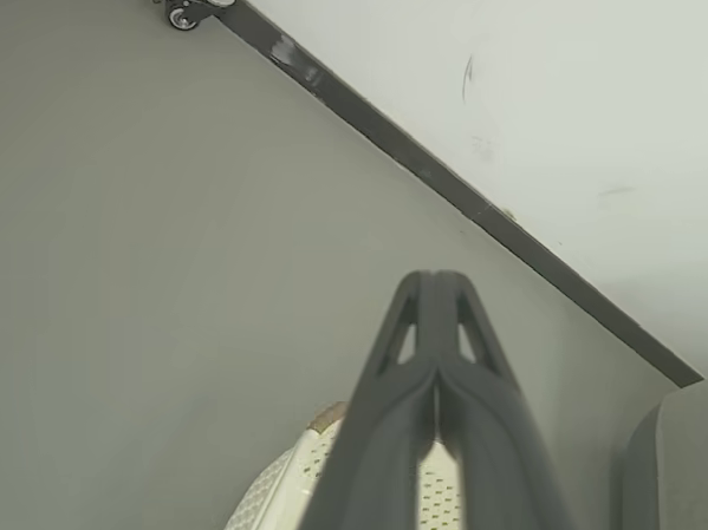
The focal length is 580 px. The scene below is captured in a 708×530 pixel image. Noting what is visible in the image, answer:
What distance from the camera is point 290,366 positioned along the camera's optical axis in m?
0.584

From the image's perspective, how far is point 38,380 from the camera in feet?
1.539

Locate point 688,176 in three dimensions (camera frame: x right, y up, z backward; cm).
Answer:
(42.6, 11.0, -68.2)

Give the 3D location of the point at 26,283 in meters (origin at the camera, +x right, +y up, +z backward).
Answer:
(-0.254, -0.013, -0.494)

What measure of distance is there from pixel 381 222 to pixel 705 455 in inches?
18.14

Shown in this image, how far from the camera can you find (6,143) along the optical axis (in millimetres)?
535

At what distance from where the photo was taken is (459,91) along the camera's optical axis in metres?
0.711

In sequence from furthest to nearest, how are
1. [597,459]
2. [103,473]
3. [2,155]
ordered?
[597,459], [2,155], [103,473]

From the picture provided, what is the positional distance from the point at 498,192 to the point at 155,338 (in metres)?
0.486

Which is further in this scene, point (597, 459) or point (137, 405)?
point (597, 459)

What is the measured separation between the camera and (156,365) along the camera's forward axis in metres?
0.519

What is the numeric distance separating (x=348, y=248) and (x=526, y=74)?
300mm

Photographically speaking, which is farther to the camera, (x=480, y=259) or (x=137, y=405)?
(x=480, y=259)

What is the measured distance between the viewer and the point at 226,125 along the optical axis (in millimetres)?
677

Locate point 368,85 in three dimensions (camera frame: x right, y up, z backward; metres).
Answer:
(0.017, 0.234, -0.748)

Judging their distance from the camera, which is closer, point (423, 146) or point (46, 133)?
point (46, 133)

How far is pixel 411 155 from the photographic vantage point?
0.801 m

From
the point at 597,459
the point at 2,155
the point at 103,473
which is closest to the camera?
the point at 103,473

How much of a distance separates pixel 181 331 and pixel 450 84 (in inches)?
16.72

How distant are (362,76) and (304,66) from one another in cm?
7.9

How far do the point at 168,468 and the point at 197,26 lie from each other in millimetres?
510

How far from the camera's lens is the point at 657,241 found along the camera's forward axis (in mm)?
766

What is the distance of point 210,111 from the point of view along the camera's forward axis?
0.674 metres
